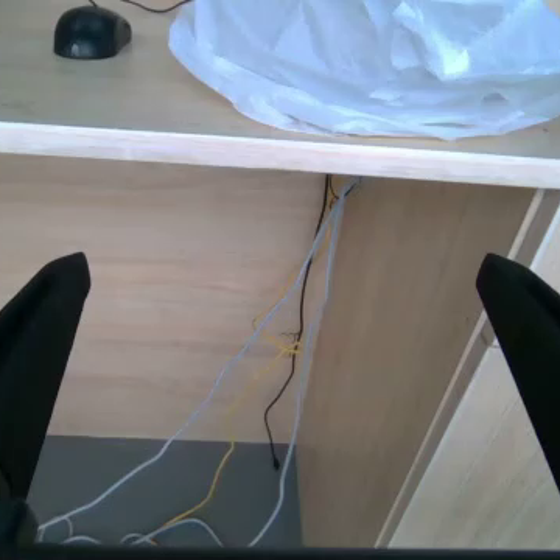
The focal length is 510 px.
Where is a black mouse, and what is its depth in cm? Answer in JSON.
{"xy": [92, 33], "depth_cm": 40.9}
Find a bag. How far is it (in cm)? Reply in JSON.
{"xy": [445, 69], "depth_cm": 24.2}
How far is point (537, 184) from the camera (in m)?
0.298
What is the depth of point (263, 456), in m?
1.171
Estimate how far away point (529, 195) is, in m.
0.339
